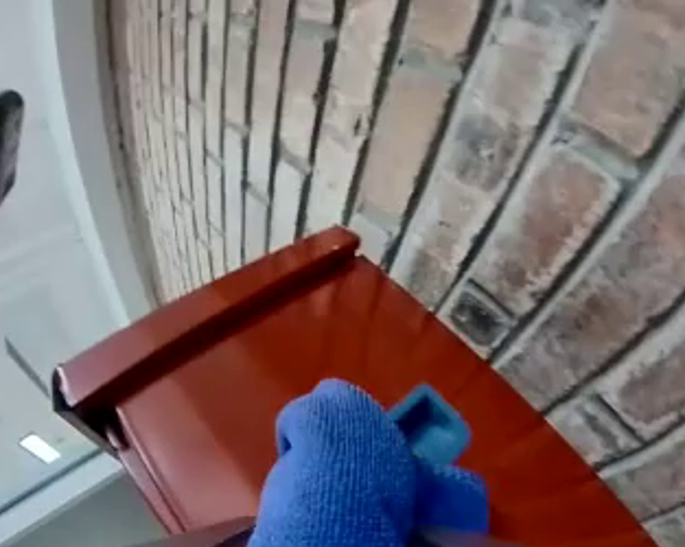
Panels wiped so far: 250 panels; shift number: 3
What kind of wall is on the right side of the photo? It is a brick wall with worn, reddish and pale bricks.
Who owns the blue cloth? Can't tell from the photo
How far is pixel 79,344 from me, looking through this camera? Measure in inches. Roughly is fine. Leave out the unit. 95
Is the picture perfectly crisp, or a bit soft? A bit soft
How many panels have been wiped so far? 250 panels
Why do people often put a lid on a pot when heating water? A lid traps heat, so the water boils sooner.
